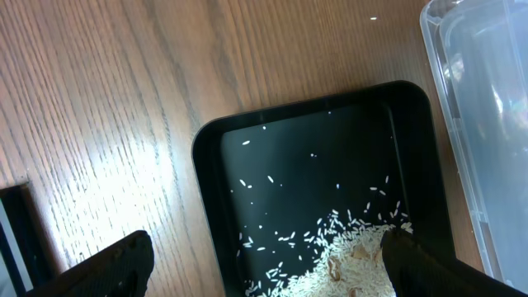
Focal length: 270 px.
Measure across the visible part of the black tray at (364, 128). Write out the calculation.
Physical size ≈ 19.0 cm
Edge pixels: (206, 209), (438, 166)
Size in the image = √((438 − 206)² + (209 − 166)²) = 236 px
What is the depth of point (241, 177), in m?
0.234
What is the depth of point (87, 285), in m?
0.064
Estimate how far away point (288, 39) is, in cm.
23.5
